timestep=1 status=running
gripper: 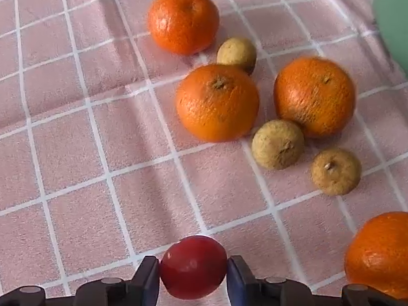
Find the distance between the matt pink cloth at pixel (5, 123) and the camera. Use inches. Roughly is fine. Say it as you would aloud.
eight inches
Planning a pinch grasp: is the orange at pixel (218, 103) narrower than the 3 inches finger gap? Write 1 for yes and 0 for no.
1
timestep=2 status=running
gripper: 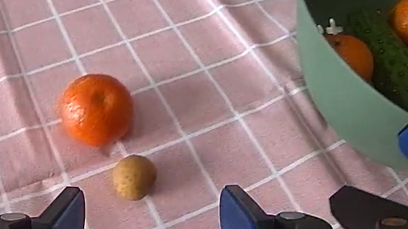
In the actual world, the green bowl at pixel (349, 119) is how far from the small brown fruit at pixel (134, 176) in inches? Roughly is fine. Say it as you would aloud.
five inches
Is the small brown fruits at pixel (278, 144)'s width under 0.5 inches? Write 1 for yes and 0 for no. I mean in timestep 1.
0
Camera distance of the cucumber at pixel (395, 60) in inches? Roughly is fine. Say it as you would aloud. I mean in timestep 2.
eleven inches
